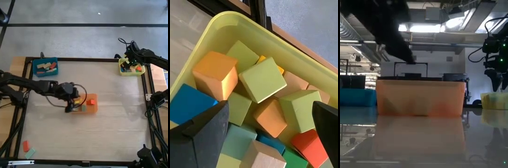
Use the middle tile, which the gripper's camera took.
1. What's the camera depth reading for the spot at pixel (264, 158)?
about 12.7 centimeters
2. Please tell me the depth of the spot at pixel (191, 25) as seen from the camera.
about 17.9 centimeters
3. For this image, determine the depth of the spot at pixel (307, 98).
about 13.3 centimeters
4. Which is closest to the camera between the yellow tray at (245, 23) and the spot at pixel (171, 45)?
the yellow tray at (245, 23)
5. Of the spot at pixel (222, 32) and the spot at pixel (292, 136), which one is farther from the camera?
the spot at pixel (292, 136)
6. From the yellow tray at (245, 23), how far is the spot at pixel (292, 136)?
about 13.4 centimeters
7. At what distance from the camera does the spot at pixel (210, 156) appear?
about 7.6 centimeters
